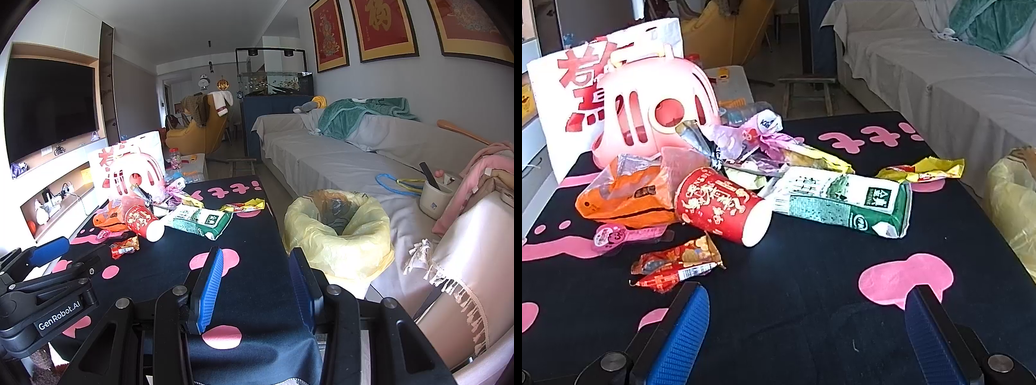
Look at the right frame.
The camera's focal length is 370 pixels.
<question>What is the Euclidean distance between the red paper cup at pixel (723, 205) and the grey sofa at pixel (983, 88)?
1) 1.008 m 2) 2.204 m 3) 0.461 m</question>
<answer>1) 1.008 m</answer>
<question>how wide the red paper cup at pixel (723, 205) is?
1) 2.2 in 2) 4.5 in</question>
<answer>1) 2.2 in</answer>
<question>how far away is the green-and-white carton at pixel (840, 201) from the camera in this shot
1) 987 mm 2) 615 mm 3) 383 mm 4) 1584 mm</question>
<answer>3) 383 mm</answer>
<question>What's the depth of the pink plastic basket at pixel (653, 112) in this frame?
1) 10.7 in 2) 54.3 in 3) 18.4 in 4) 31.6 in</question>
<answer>3) 18.4 in</answer>
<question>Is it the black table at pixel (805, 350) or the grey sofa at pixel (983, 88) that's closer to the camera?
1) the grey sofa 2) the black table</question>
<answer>2) the black table</answer>
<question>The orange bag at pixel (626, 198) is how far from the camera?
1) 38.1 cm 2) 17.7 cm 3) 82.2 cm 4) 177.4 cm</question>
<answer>1) 38.1 cm</answer>
